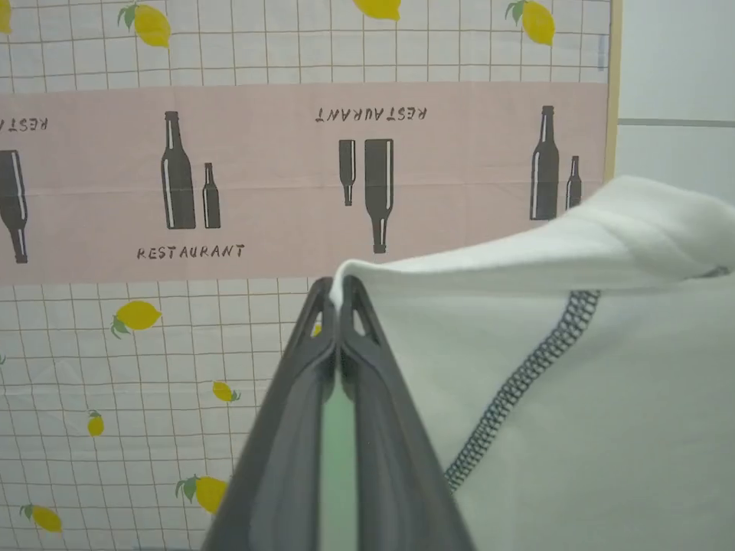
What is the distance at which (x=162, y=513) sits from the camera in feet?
2.172

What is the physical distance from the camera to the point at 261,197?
578mm

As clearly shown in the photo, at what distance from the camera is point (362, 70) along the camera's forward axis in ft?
1.852

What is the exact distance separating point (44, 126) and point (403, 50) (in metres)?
0.567

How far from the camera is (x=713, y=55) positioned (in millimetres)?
748

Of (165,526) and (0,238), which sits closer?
(0,238)

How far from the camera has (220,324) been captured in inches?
23.88

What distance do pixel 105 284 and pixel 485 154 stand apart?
65.7 cm

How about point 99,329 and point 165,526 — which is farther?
point 165,526

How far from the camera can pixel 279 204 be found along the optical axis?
23.00 inches

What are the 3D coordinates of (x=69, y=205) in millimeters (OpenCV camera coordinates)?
(-470, -111, 532)

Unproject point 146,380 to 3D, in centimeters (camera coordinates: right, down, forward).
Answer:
(-37.8, 18.1, 60.7)

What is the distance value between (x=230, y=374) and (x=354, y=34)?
0.585 metres

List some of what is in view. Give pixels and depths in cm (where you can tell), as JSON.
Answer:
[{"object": "lemon-and-bottle screen", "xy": [66, 190], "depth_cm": 52.7}, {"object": "shirt", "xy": [604, 414]}]

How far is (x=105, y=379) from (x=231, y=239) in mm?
331

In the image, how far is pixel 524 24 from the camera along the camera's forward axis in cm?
59.1

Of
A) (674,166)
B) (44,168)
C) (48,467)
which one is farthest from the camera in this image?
(674,166)

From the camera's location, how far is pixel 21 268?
54.0cm
